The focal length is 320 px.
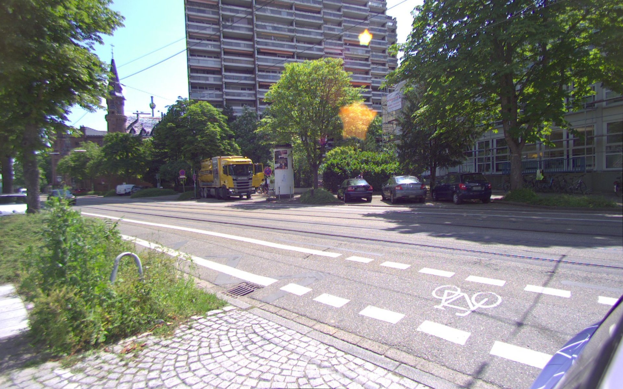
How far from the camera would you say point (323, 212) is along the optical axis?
13.1 metres

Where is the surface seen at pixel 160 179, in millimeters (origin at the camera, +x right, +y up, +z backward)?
(-26760, 1948, -58590)

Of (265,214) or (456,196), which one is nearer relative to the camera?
(265,214)

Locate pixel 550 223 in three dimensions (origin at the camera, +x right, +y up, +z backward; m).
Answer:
(6.33, -0.82, -8.39)

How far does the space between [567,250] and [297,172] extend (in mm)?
26726

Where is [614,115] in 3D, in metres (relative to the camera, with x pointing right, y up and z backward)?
(18.39, 4.35, -19.30)

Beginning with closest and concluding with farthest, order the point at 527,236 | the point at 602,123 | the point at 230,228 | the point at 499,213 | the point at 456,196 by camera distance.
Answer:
the point at 527,236 < the point at 230,228 < the point at 499,213 < the point at 456,196 < the point at 602,123

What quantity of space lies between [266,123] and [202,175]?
42.5ft

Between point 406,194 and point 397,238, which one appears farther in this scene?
point 406,194

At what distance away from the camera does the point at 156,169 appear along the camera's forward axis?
5244 centimetres

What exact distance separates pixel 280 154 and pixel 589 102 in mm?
20392

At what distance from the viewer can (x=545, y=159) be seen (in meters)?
23.0

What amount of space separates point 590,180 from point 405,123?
1128 cm

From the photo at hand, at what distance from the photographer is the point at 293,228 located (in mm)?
9451

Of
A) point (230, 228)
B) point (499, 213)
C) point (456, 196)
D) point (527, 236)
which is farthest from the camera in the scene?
point (456, 196)

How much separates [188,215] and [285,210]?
4314 mm

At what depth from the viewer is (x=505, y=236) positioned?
7030mm

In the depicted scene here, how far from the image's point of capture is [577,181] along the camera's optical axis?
18287 millimetres

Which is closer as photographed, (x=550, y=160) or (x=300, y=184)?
(x=550, y=160)

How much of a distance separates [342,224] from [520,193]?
10301mm

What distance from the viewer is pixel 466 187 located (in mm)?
15002

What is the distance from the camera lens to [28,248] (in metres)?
3.33

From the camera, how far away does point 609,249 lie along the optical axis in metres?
5.50
